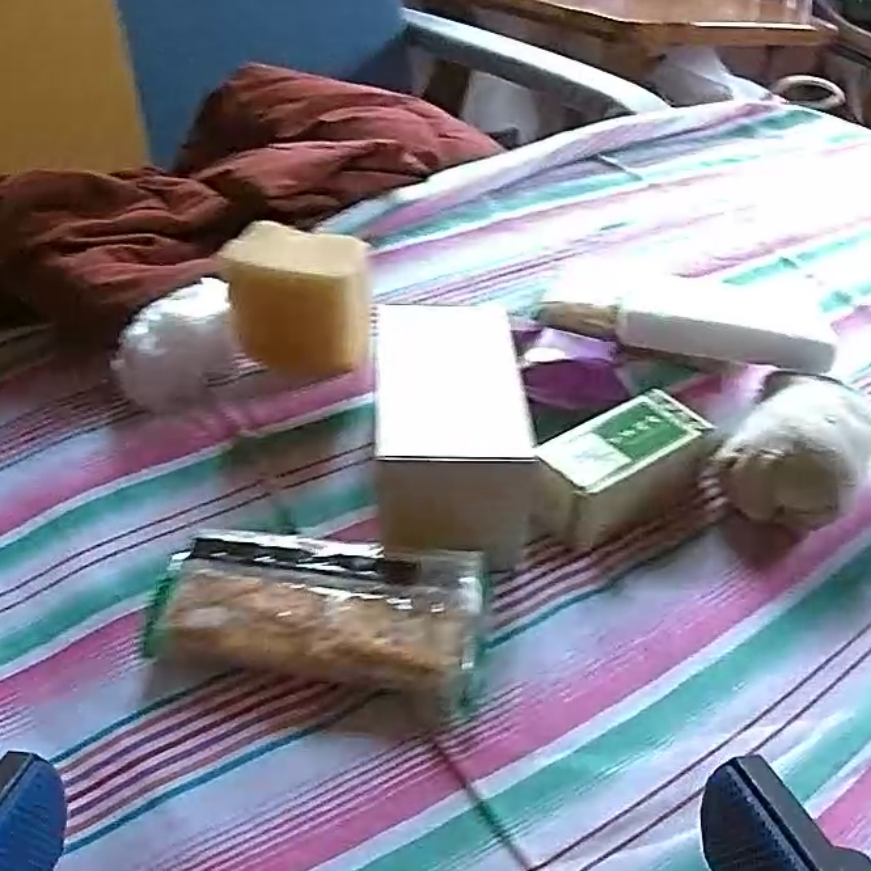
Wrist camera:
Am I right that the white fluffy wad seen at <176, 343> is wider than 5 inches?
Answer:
Nope.
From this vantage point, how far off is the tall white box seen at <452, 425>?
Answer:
Roughly 10.2 inches.
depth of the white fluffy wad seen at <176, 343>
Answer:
Roughly 13.1 inches.
